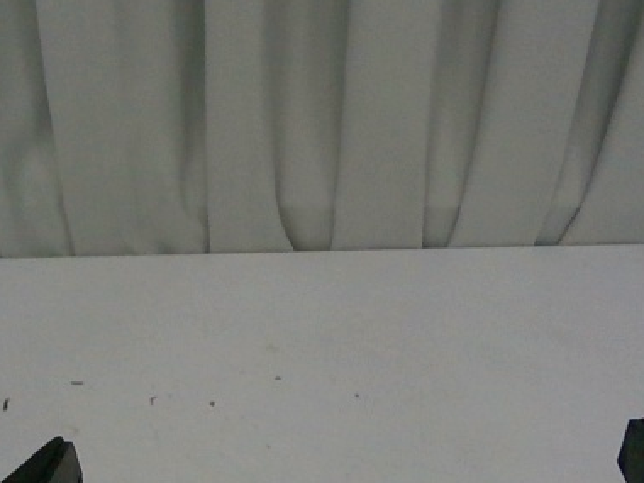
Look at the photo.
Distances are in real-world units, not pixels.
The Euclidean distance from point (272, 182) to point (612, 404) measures 12.8 inches.
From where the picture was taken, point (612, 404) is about 20.4 inches away.
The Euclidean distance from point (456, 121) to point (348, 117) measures 4.1 inches.
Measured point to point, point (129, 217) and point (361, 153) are 8.5 inches apart.
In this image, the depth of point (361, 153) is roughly 23.4 inches.
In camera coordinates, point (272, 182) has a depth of 23.5 inches.
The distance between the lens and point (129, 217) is 23.8 inches.
